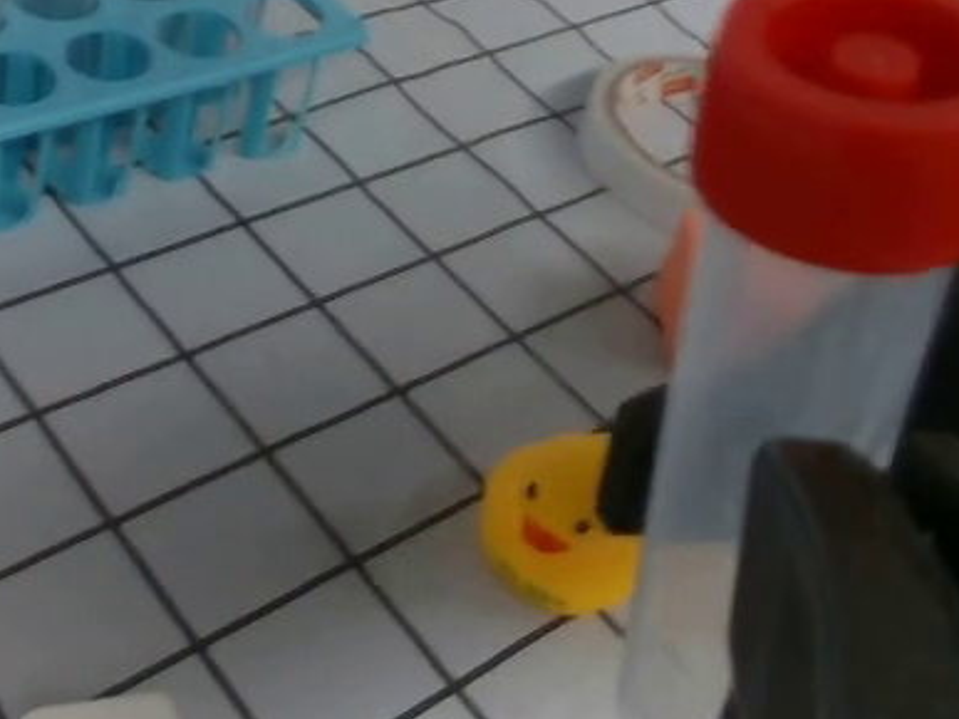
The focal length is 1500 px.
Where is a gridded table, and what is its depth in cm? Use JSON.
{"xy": [249, 375], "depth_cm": 44.5}
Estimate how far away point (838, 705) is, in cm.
7.9
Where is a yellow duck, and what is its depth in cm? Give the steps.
Position in the image: (556, 529)
Opposite edges: (532, 445), (581, 616)
Size in the image = √((581 - 532)² + (616 - 445)²) = 178 px
Actual size ≈ 4.5 cm
Depth = focal length × actual size / size in the image = 1500 × 4.5 / 178 = 37.9 cm
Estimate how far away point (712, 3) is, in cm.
67.4
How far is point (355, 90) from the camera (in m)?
0.57
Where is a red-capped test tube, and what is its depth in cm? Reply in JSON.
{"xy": [804, 301], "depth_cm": 13.4}
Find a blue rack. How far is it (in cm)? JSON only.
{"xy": [1, 187], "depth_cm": 46.1}
